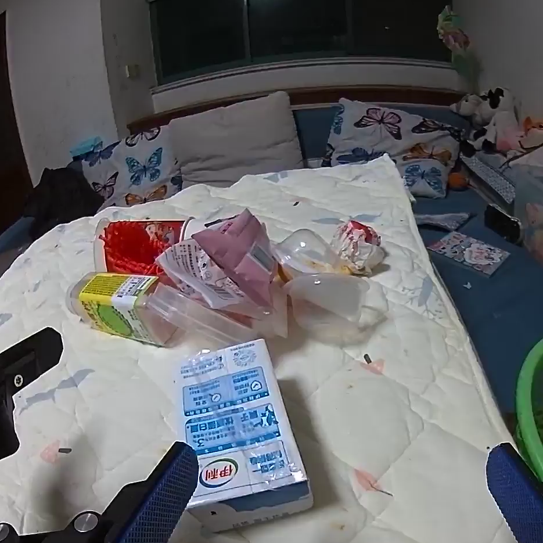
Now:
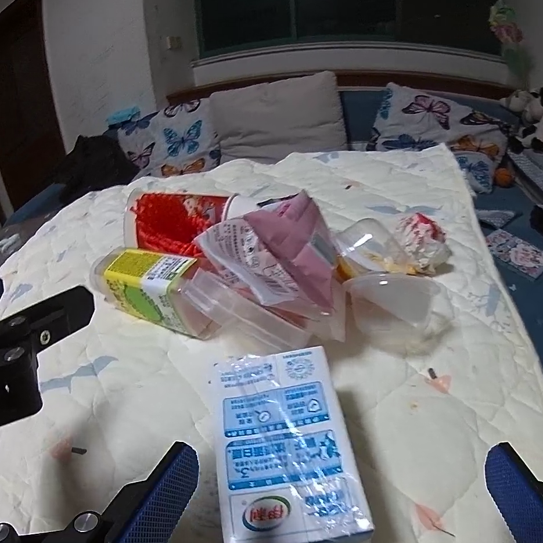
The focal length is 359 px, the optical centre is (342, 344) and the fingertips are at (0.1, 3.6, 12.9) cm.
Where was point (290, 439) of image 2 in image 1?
[237, 413]
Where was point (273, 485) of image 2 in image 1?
[223, 450]
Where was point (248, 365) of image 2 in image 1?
[202, 358]
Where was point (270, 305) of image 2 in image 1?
[219, 308]
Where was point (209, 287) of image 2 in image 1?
[169, 298]
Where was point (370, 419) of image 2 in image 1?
[312, 401]
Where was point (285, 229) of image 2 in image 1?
[226, 244]
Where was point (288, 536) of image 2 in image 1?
[236, 489]
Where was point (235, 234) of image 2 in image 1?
[190, 252]
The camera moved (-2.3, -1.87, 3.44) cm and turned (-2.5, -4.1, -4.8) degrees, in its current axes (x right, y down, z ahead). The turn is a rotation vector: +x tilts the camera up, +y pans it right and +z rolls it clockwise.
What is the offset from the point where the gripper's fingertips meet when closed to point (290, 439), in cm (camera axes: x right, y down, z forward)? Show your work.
In image 1: (237, 413)
Lens distortion: small
Without the rotation = (237, 413) rotated by (2.5, 4.1, 4.8) degrees = (260, 388)
Shift in y = 388 - 439 = -51 px
Pixels from centre = 388 - 344 = 44 px
Depth = (focal length · move down - pixels from centre · move ahead) / shift = (359 · (-1.87) - 44 · 3.44) / (-51) = (-671.33 - 151.36) / (-51) = -822.69 / (-51) = 16.1 cm
Right of the camera ≈ -2.4 cm
Down from the camera ≈ 4.4 cm
From the fingertips = (right, down, depth) - fingertips = (-2.4, 4.4, 16.1) - (0.1, 3.6, 12.9) = (-2.5, 0.8, 3.2) cm
Between the fingers? no
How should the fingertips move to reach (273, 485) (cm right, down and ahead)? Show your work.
In image 1: (223, 450)
Lens distortion: noticeable, but triangulation still works here
Without the rotation = (223, 450) rotated by (2.5, 4.1, 4.8) degrees = (245, 422)
Shift in y = 422 - 485 = -63 px
Pixels from centre = 422 - 344 = 78 px
Depth = (focal length · move down - pixels from centre · move ahead) / shift = (359 · (-1.87) - 78 · 3.44) / (-63) = (-671.33 - 268.32) / (-63) = -939.65 / (-63) = 14.9 cm
Right of the camera ≈ -3.1 cm
Down from the camera ≈ 6.2 cm
From the fingertips = (right, down, depth) - fingertips = (-3.1, 6.2, 14.9) - (0.1, 3.6, 12.9) = (-3.2, 2.6, 2.0) cm
Between the fingers? no
